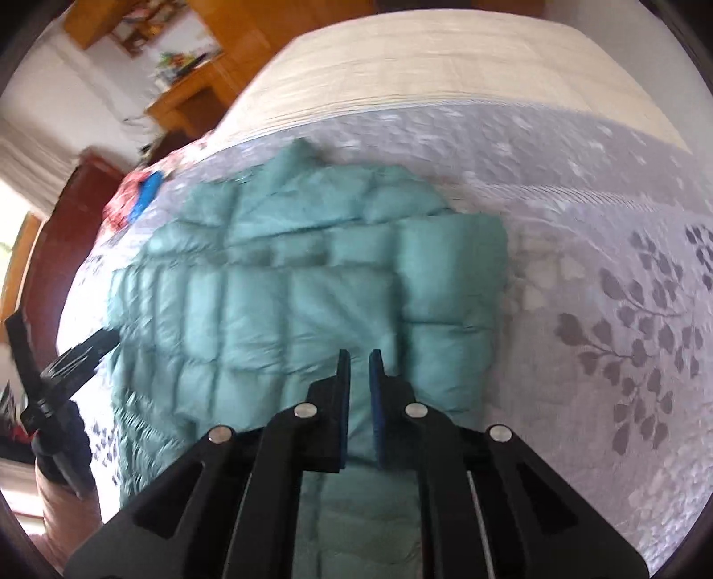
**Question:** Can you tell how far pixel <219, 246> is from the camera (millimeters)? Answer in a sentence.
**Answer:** From where the picture was taken, pixel <219, 246> is about 268 mm away.

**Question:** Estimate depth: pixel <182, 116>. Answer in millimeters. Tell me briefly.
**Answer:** From the lens, pixel <182, 116> is about 1777 mm away.

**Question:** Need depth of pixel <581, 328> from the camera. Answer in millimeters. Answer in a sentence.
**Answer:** From the look of it, pixel <581, 328> is 149 mm from the camera.

